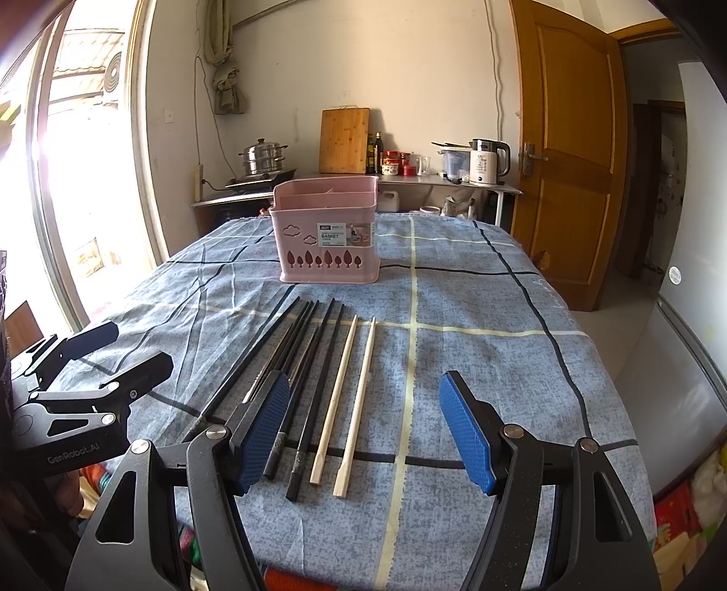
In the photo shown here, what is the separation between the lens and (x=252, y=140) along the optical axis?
1634 mm

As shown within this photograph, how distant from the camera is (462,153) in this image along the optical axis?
4.274ft

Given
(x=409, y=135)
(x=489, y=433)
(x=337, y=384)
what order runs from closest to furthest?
(x=489, y=433) → (x=337, y=384) → (x=409, y=135)

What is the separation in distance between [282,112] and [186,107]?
26.27 inches

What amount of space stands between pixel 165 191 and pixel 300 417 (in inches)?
64.05

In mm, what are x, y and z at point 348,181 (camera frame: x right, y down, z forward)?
(-21, -196, 415)

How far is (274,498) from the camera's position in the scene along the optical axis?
14.9 centimetres

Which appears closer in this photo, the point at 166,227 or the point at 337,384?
the point at 337,384

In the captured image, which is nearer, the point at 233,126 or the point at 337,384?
the point at 337,384

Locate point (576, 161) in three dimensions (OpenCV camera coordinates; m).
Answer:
(1.193, -0.796, 1.048)

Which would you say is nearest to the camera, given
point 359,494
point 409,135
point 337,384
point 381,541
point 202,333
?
point 381,541

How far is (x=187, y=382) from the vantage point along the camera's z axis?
0.778 feet

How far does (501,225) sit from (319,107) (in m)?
1.352

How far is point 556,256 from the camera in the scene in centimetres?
137.1

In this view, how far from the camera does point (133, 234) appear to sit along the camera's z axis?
1241 millimetres

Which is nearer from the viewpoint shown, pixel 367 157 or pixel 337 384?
pixel 337 384

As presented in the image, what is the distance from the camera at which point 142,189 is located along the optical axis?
1.097m

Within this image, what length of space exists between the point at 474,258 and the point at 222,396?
43.6 cm

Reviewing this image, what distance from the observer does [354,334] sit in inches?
11.70

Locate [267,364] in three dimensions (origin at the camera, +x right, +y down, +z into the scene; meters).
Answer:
(-0.092, 0.058, 0.261)

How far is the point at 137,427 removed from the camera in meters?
0.181

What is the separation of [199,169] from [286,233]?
1513mm

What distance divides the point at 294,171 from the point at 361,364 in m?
1.685
